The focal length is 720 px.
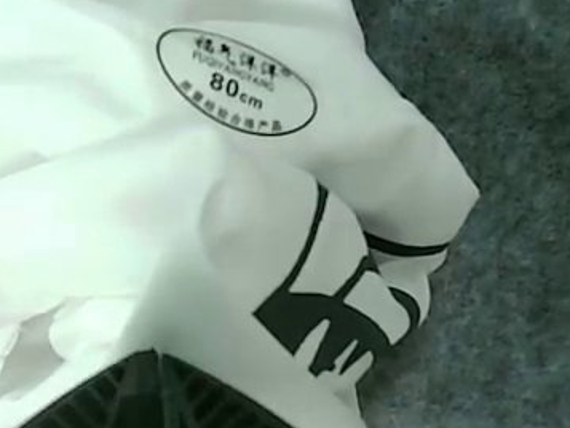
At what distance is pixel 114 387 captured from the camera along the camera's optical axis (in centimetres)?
11.5

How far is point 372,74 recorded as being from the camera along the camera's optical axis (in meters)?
0.157

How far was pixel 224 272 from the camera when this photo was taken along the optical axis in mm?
121

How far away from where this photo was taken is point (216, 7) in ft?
0.515

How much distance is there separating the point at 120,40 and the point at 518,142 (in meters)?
0.118

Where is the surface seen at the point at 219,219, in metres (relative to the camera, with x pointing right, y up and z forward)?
(-0.011, -0.001, 0.119)

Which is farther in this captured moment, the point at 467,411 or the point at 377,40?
the point at 467,411

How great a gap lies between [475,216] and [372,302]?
0.065m

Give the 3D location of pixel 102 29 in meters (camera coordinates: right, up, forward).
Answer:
(-0.033, 0.034, 0.130)

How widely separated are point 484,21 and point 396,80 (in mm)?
26

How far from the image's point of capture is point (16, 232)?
0.127 metres

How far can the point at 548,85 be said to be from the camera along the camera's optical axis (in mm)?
200

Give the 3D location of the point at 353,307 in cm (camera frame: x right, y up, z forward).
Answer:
(1.4, -1.9, 15.0)

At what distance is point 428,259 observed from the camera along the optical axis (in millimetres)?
178

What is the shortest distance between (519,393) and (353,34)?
12.0 centimetres

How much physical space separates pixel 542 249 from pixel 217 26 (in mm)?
117

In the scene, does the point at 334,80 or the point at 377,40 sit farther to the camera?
the point at 377,40

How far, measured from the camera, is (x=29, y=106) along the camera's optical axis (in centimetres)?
13.0

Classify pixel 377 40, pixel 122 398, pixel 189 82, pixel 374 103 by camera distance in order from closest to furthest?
1. pixel 122 398
2. pixel 189 82
3. pixel 374 103
4. pixel 377 40

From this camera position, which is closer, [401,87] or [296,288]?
[296,288]

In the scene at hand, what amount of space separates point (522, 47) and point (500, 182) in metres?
0.035

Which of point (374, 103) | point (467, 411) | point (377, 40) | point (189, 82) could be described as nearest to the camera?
point (189, 82)

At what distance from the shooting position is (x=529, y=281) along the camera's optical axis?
213 mm
